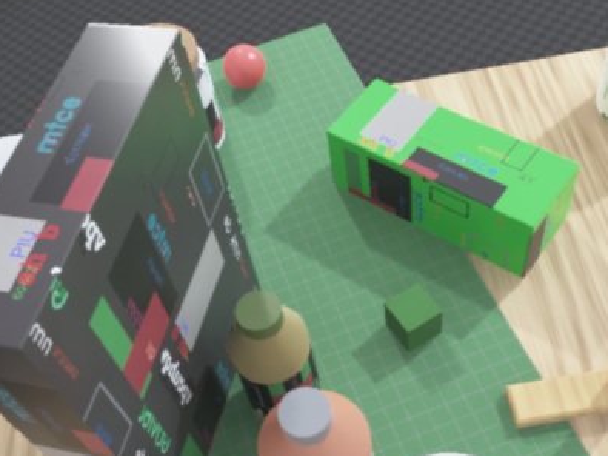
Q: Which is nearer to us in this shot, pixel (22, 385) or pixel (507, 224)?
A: Pixel (22, 385)
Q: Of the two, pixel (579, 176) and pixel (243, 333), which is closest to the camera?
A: Pixel (243, 333)
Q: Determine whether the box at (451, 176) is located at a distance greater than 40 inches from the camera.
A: Nope
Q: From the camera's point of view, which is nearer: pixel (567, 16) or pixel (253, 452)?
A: Pixel (253, 452)
